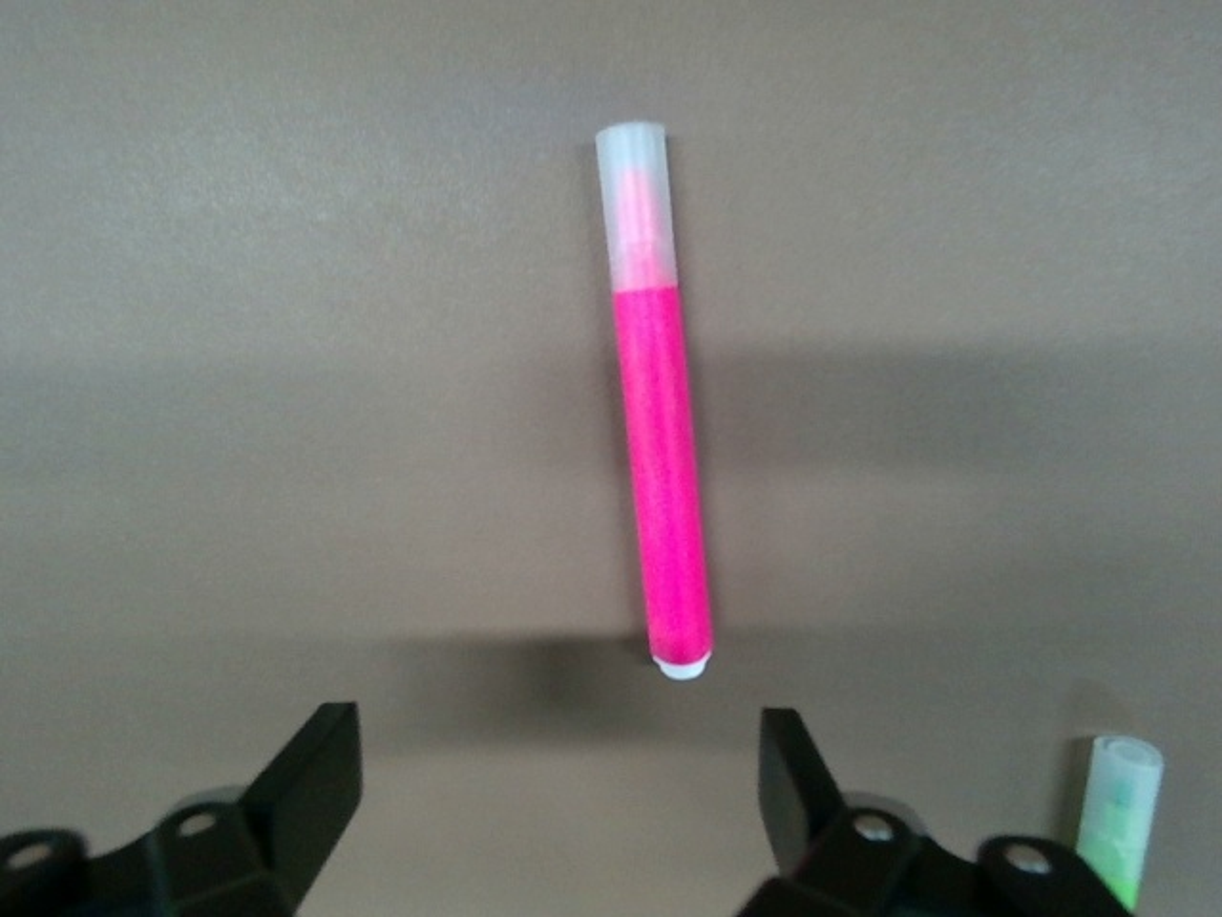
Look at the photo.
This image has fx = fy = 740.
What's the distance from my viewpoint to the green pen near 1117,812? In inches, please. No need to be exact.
roughly 8 in
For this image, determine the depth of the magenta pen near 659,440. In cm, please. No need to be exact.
roughly 17 cm
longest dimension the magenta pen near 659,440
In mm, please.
roughly 133 mm
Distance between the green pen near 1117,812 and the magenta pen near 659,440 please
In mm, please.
roughly 162 mm
